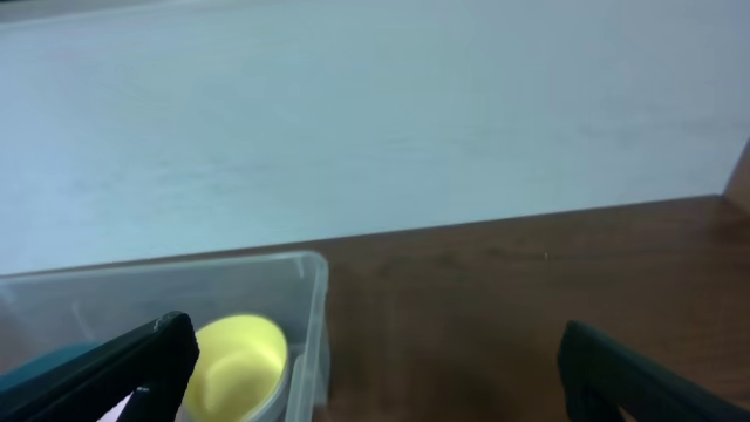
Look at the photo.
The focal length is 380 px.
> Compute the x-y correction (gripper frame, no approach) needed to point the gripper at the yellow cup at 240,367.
Left by 13.8 centimeters and down by 24.3 centimeters.
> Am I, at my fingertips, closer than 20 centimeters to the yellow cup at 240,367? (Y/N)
N.
